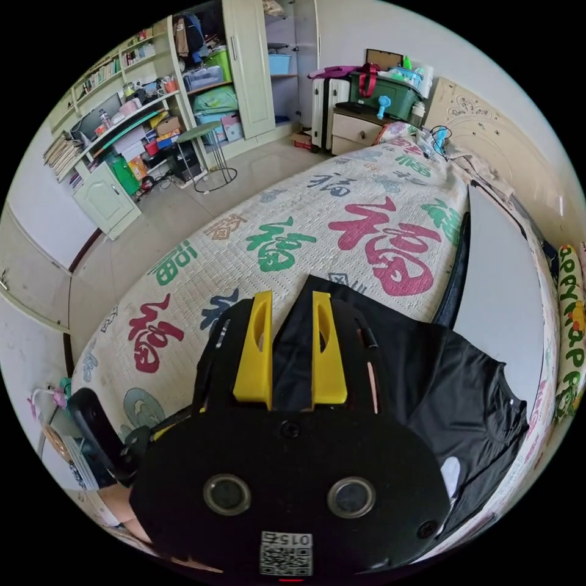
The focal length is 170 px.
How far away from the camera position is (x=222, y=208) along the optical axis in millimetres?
1441

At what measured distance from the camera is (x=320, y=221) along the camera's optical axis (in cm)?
40.4

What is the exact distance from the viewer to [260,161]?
69.73 inches

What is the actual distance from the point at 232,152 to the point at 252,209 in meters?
2.350

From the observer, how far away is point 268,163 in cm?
172.8

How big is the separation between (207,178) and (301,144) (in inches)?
54.32

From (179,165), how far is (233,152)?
0.804 meters

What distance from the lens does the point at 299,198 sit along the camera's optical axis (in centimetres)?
45.4

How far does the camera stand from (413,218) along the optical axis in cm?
39.7

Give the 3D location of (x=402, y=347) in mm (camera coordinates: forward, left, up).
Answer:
(259, -203, -91)

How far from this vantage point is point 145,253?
52.29 inches

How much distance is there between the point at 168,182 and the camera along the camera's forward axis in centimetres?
182.6

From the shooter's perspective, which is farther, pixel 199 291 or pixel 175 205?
pixel 175 205

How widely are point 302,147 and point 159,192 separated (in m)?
2.139

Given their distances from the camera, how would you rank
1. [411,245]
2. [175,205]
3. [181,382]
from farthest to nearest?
[175,205] → [411,245] → [181,382]

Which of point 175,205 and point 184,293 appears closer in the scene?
point 184,293

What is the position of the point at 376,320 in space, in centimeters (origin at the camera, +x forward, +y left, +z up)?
(28.7, -15.9, -4.3)

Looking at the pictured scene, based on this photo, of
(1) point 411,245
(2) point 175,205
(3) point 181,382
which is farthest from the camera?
(2) point 175,205

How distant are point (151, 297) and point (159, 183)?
2.916 m

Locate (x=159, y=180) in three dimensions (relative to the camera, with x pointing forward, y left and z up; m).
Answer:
(1.858, 2.026, 1.816)

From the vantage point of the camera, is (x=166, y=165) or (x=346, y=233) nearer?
(x=346, y=233)

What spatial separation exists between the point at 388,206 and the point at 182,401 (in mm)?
699

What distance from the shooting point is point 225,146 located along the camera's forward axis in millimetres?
1715
